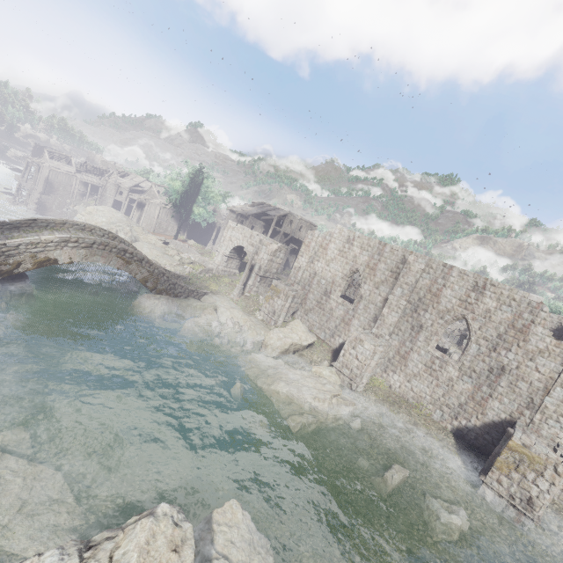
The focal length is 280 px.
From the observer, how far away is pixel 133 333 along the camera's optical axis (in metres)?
18.7

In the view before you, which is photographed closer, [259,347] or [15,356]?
[15,356]

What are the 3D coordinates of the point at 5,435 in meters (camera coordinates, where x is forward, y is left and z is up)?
(9.40, 9.21, -5.13)

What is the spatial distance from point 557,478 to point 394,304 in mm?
11691

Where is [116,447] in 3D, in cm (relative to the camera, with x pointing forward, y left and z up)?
(1076, 630, -634)

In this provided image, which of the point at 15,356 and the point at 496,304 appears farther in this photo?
the point at 496,304

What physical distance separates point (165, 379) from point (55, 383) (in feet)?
15.9

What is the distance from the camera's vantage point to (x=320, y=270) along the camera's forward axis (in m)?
25.9

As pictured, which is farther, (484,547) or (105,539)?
(484,547)

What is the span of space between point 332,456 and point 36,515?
37.4 ft

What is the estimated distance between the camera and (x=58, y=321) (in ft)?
55.6

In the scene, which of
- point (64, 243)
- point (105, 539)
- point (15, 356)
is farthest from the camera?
point (64, 243)

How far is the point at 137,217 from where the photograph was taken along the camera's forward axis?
54.6 meters

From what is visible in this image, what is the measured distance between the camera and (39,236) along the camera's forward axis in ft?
58.5

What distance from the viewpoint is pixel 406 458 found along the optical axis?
15156mm

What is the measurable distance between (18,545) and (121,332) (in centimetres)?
1237

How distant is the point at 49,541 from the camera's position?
7.34 m

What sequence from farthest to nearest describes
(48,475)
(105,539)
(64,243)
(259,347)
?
(259,347) → (64,243) → (48,475) → (105,539)

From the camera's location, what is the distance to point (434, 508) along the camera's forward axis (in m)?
12.5

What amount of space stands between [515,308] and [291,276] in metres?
17.0

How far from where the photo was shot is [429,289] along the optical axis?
20.0 m

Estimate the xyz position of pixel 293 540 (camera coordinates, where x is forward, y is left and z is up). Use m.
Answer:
(9.78, -0.41, -9.00)

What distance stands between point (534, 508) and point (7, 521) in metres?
20.0
